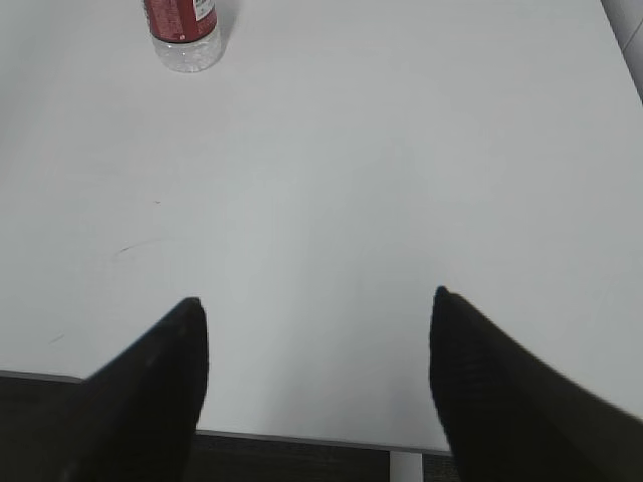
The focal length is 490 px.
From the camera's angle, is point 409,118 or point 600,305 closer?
point 600,305

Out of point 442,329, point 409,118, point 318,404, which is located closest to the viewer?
point 442,329

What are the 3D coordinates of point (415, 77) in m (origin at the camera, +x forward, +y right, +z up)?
(0.469, 0.087, 0.137)

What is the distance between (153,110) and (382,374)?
0.30m

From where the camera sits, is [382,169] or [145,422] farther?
[382,169]

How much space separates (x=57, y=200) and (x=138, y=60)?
169 millimetres

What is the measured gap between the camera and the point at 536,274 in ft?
1.15

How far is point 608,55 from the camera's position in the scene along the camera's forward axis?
489 mm

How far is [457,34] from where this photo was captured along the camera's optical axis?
0.51m

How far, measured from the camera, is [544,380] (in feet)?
0.26

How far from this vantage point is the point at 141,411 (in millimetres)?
79

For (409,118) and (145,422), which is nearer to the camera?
(145,422)

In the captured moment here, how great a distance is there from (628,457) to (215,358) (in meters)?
0.28

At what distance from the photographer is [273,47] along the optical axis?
0.49 meters

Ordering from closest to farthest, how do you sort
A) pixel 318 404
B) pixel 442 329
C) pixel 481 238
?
pixel 442 329 < pixel 318 404 < pixel 481 238

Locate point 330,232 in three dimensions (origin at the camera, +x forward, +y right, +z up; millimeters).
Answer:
(370, 5, -7)

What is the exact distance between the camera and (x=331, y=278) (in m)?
0.35

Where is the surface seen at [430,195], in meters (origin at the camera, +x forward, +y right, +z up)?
(0.390, 0.084, 0.022)

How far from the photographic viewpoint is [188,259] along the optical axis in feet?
1.16

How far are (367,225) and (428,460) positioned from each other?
16.3 centimetres

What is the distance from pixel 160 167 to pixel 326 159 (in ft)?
0.45

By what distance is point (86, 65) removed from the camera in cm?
47.0

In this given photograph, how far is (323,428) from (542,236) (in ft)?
0.69
